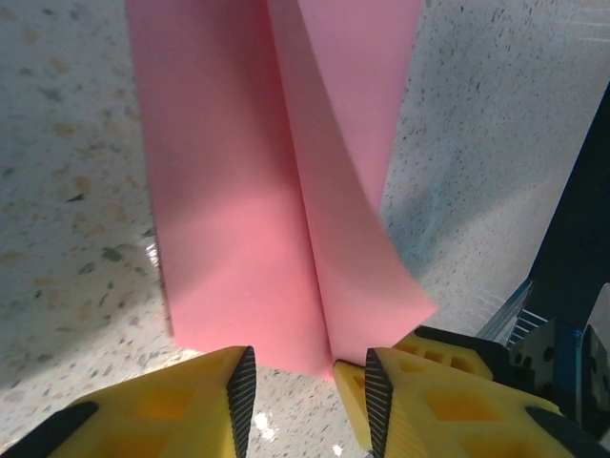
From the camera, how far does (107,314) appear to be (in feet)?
0.301

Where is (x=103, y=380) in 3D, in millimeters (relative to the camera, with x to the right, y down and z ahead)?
(-54, 41, 98)

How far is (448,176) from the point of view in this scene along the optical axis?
0.209 m

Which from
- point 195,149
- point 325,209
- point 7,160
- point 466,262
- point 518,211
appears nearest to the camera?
point 7,160

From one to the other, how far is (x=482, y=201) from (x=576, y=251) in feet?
1.426

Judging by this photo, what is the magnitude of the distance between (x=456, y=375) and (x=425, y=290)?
0.191m

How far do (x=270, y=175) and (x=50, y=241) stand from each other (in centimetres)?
5.9

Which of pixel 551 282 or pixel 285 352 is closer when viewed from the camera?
pixel 285 352

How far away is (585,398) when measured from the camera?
5.42 inches

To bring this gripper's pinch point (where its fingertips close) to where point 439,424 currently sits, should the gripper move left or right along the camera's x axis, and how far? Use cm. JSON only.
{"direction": "right", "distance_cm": 2.0}

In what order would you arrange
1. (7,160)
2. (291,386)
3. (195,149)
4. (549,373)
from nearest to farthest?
(7,160) → (195,149) → (549,373) → (291,386)

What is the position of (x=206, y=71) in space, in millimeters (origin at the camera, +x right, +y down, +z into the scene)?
(-23, -37, 86)

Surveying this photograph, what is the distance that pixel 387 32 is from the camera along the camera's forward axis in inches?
4.97

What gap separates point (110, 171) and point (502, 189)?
0.977 ft

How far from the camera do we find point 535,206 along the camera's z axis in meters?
0.414

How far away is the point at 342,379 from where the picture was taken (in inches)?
6.46

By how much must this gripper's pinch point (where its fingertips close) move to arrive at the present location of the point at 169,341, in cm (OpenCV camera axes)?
(-4.2, -0.1, 1.6)

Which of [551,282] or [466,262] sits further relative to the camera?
[551,282]

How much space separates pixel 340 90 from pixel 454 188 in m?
0.130

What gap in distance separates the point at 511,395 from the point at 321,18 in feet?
0.335

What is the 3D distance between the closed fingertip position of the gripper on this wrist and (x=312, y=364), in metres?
0.088

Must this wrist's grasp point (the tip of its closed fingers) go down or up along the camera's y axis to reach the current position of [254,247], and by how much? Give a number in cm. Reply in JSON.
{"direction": "up", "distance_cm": 2.8}

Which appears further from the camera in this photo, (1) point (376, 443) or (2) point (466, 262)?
(2) point (466, 262)

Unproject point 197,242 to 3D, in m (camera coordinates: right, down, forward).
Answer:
(-0.030, 0.004, 0.103)

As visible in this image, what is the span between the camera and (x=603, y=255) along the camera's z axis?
1.831 feet

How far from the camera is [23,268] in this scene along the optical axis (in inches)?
2.94

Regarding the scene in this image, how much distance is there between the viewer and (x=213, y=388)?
0.223ft
